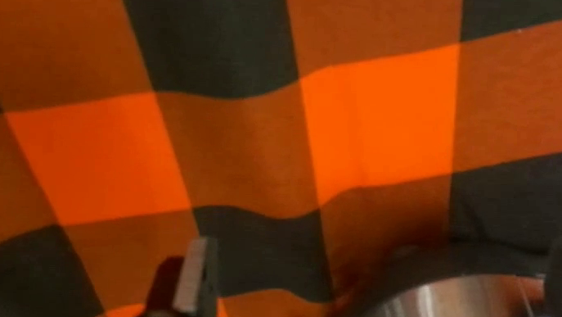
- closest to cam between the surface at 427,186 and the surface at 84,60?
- the surface at 84,60
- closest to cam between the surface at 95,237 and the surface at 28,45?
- the surface at 28,45
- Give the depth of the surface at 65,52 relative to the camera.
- 147 mm
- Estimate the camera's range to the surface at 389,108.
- 159 mm
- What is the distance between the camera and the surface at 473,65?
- 152 mm
